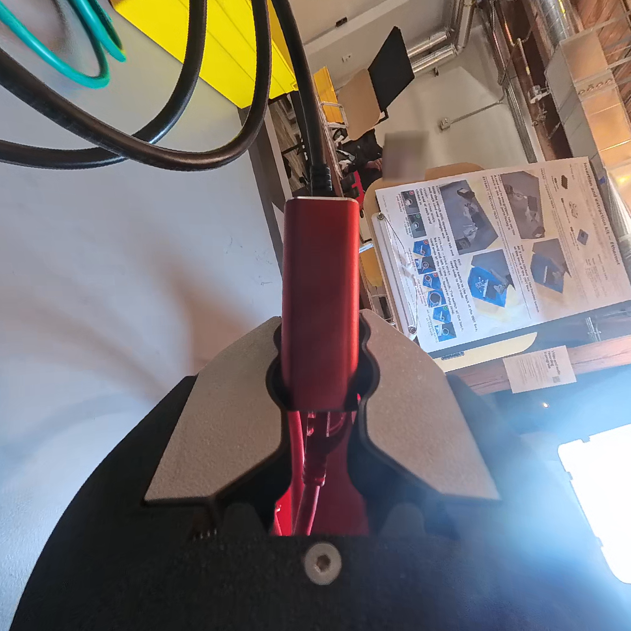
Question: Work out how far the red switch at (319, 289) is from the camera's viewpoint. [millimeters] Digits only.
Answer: 89

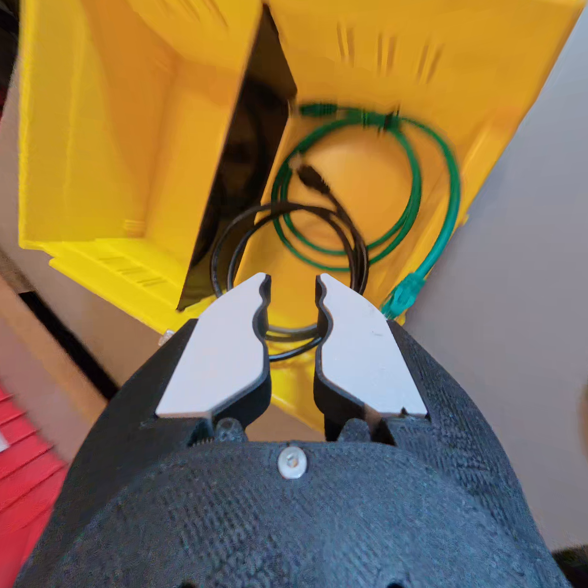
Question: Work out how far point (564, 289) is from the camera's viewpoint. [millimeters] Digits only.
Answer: 178

